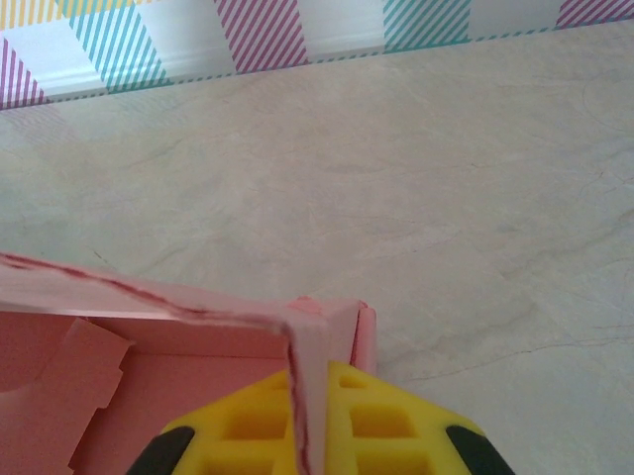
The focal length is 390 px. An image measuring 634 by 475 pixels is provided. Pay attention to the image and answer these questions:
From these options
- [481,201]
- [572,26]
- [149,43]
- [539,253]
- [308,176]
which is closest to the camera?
[539,253]

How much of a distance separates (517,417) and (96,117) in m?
0.471

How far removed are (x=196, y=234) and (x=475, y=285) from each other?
0.609ft

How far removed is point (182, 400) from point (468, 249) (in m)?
0.179

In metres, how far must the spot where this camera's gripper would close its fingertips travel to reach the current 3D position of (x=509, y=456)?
0.114

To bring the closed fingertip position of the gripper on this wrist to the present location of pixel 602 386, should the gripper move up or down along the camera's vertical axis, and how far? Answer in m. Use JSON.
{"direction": "down", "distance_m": 0.029}

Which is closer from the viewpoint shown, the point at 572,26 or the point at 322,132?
the point at 322,132

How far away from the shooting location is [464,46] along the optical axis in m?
0.389

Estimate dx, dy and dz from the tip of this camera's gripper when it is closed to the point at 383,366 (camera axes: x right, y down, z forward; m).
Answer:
(0.033, 0.028, 0.097)

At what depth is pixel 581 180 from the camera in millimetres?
245

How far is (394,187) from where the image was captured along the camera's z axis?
27.2 cm

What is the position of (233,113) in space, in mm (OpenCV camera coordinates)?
(-77, -123, 380)

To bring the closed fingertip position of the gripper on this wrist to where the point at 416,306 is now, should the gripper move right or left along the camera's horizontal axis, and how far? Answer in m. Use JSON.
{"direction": "right", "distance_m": 0.054}

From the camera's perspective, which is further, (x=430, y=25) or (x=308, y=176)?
(x=430, y=25)

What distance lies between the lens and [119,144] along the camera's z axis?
38.0 cm

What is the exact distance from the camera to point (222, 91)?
16.32 inches

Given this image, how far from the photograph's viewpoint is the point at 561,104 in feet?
0.985

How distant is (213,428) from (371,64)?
40.1cm

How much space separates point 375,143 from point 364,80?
0.105m

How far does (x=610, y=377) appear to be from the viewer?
0.169 metres

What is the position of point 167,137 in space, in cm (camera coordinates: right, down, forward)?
(-13.9, -9.8, 37.4)

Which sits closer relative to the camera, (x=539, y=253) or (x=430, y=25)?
(x=539, y=253)

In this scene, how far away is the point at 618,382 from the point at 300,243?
6.87 inches

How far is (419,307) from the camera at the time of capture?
0.681ft

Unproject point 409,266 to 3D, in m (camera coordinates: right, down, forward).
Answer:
(0.056, 0.016, 0.226)

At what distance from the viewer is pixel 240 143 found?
0.343 meters

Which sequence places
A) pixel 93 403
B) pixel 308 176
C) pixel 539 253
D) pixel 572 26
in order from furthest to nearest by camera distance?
pixel 572 26
pixel 308 176
pixel 539 253
pixel 93 403
